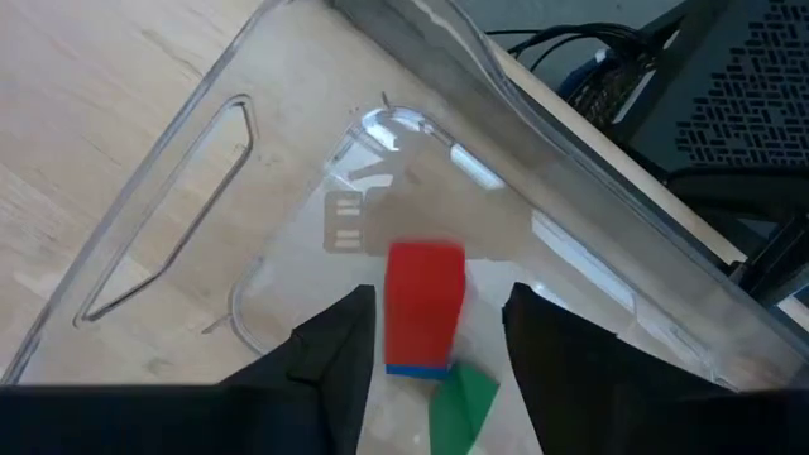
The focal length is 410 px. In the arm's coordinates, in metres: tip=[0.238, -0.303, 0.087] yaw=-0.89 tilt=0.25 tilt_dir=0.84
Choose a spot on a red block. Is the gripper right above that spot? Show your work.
Red block: pixel (424, 305)
Going straight down, the gripper lands at: (435, 252)
Offset right in the image ≈ -0.005 m
Offset up in the image ≈ -0.023 m
Image right, in the arm's axes = (cos(yaw), sin(yaw)) = (cos(-0.89), sin(-0.89)) = (0.629, -0.777)
Image up, in the arm's axes = (-sin(yaw), cos(yaw)) = (0.777, 0.629)
Move = offset right · image right + offset up · image up = -0.005 · (0.629, -0.777) + (-0.023) · (0.777, 0.629) = (-0.021, -0.011) m
New position = tip + move = (0.238, -0.303) + (-0.021, -0.011) = (0.217, -0.314) m
Length of the move = √((-0.021)² + (-0.011)²) = 0.024 m
Lined up (within 0.02 m)? 0.024 ≥ 0.02, so no
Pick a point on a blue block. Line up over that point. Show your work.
Blue block: pixel (411, 370)
Going straight down, the gripper lands at: (435, 252)
Offset right in the image ≈ -0.010 m
Offset up in the image ≈ -0.060 m
Image right, in the arm's axes = (cos(yaw), sin(yaw)) = (cos(-0.89), sin(-0.89)) = (0.629, -0.777)
Image up, in the arm's axes = (-sin(yaw), cos(yaw)) = (0.777, 0.629)
Move = offset right · image right + offset up · image up = -0.010 · (0.629, -0.777) + (-0.060) · (0.777, 0.629) = (-0.053, -0.030) m
New position = tip + move = (0.238, -0.303) + (-0.053, -0.030) = (0.185, -0.333) m
Length of the move = √((-0.053)² + (-0.030)²) = 0.061 m
Lined up already (within 0.02 m)? 0.061 ≥ 0.02, so no
